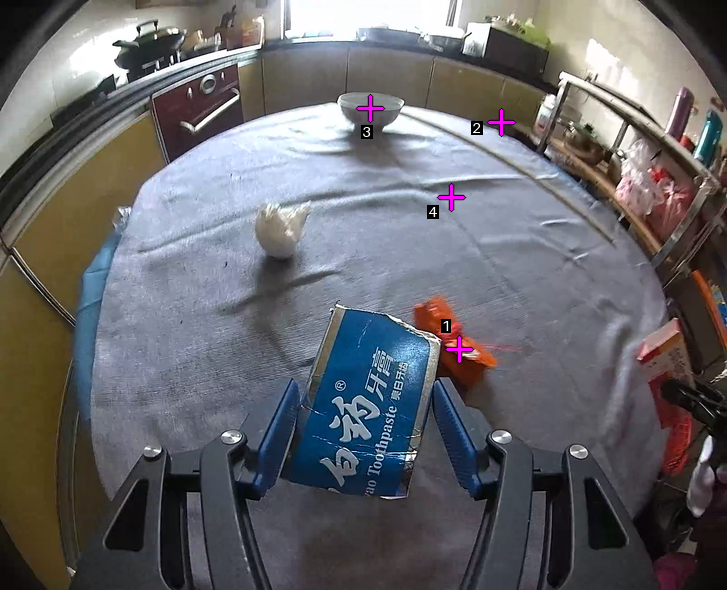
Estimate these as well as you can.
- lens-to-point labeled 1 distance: 17.2 cm
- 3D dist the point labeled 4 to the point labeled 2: 144.9 cm
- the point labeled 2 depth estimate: 117.6 cm
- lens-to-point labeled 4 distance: 31.7 cm
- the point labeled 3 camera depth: 37.2 cm
